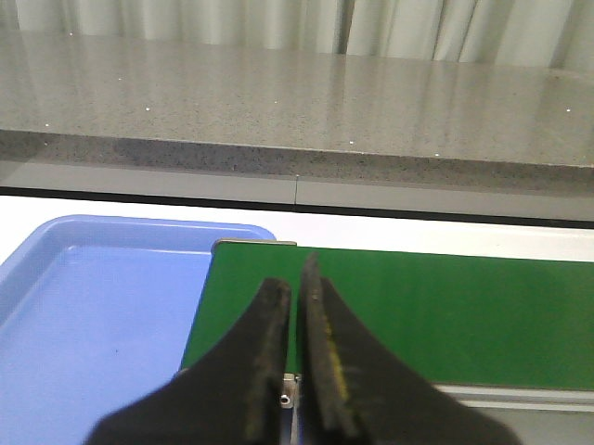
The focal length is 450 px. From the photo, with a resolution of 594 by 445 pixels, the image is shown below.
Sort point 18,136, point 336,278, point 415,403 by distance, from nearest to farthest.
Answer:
point 415,403
point 336,278
point 18,136

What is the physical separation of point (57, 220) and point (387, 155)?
396 millimetres

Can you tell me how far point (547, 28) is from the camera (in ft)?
3.45

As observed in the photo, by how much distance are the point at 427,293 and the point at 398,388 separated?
335 millimetres

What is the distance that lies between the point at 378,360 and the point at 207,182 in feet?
1.80

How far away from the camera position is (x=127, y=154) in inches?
23.08

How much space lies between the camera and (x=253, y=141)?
1.930ft

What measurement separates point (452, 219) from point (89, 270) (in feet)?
1.49

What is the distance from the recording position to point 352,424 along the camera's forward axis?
0.06 m

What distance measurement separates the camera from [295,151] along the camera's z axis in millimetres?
578

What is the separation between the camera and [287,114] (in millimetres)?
689

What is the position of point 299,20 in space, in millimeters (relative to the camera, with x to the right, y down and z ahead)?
(4, -421, 1063)

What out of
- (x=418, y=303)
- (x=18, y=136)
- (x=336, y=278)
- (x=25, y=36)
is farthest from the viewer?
(x=25, y=36)

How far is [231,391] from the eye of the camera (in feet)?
0.21

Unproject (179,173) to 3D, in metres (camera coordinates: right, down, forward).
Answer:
(-0.156, -0.037, 0.600)

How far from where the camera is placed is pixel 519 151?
599mm

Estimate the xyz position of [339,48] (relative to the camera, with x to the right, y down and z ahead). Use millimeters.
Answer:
(98, -364, 1085)

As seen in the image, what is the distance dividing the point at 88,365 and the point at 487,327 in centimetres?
32.4

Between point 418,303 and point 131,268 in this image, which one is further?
point 131,268

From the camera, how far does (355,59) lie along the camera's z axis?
1.04 m

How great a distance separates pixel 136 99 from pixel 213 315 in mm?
467

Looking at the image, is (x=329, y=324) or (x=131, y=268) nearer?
(x=329, y=324)

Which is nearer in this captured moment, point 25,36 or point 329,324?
point 329,324
